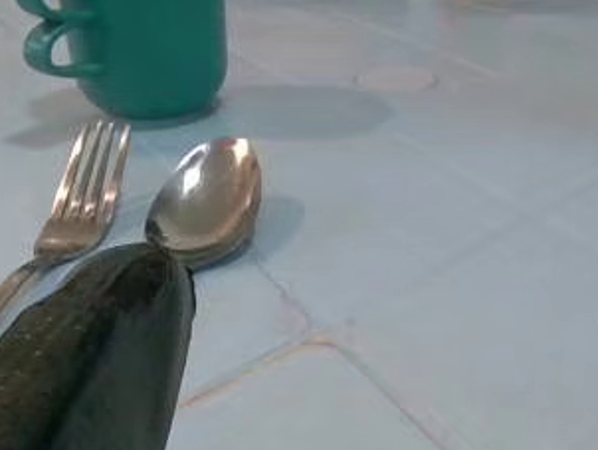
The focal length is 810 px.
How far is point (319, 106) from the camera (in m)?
0.429
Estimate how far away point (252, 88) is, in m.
0.456
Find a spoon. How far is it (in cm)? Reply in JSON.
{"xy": [202, 211], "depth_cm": 28.3}
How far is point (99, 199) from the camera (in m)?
0.310
